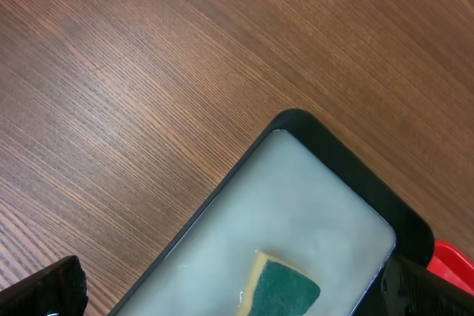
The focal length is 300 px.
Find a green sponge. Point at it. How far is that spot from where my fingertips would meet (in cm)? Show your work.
Where the fingertips would meet: pixel (231, 272), depth ≈ 9.5 cm
Green sponge: pixel (282, 293), depth ≈ 24.0 cm
Ahead = object depth − fingertip depth = 24.0 − 9.5 = 14.5 cm
Right of the fingertips ≈ 3.9 cm
Down from the fingertips ≈ 6.8 cm
Total distance = √(ahead² + right² + down²) = √(14.5² + 3.9² + 6.8²) = 16.5 cm
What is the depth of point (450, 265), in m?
0.303
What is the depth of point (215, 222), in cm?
26.6
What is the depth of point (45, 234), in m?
0.240
